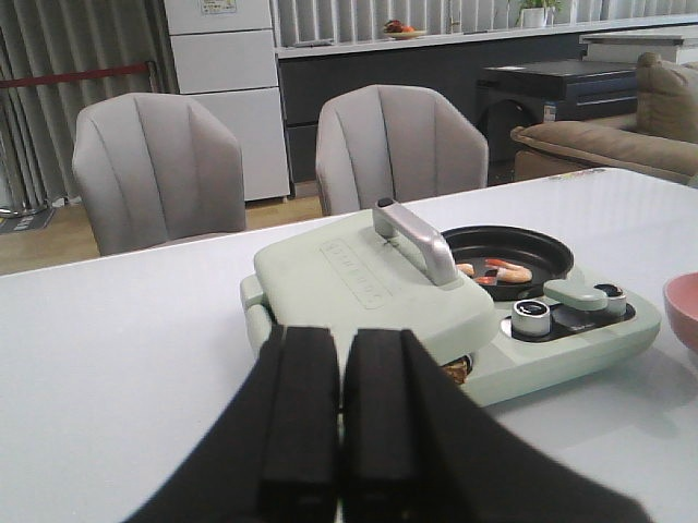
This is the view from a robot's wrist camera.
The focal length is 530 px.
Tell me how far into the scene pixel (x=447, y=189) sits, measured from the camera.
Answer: 1.496 meters
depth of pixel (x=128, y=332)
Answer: 0.647 meters
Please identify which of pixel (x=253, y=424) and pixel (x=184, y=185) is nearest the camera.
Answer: pixel (x=253, y=424)
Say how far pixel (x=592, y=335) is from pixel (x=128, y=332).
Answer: 0.511 meters
